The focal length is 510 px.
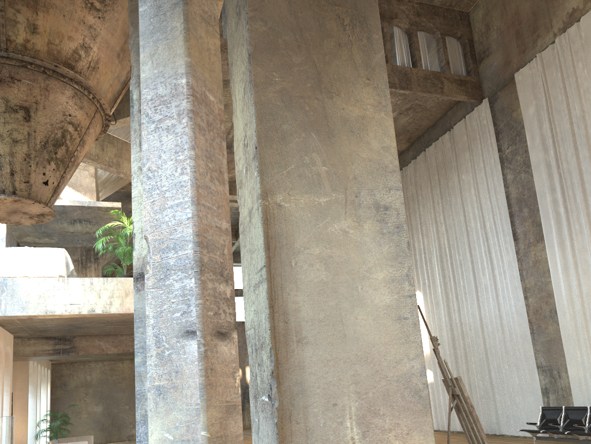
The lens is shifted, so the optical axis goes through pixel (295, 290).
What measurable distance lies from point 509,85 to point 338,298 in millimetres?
11893

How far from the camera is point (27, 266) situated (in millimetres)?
10094

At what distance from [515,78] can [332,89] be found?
35.0ft

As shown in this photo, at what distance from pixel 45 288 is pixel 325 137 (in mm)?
7746

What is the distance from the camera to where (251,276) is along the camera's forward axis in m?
3.56

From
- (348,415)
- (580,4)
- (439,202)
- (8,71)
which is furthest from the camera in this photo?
(439,202)

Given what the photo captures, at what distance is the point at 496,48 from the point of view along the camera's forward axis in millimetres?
13202

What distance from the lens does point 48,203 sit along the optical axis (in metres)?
5.47

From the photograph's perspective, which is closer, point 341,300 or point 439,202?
point 341,300

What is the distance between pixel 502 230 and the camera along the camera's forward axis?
1280 centimetres

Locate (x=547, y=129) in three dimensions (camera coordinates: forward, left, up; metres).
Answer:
(11.42, -5.67, 3.62)

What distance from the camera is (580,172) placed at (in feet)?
34.9

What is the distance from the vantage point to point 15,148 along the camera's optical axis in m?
5.06

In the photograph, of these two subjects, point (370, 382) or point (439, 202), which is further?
point (439, 202)

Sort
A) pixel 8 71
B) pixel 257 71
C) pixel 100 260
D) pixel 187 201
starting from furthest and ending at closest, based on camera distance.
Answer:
pixel 100 260
pixel 8 71
pixel 257 71
pixel 187 201

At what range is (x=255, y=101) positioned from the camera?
348cm

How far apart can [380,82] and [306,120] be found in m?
0.75

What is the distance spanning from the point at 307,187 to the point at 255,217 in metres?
0.41

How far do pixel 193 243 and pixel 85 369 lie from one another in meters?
24.2

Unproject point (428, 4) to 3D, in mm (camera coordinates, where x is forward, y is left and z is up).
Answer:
(13767, -3611, 7744)

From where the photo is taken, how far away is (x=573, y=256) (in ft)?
35.4

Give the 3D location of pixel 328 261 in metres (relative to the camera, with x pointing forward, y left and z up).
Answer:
(3.40, -0.22, 0.20)

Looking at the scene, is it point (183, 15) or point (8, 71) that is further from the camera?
point (8, 71)
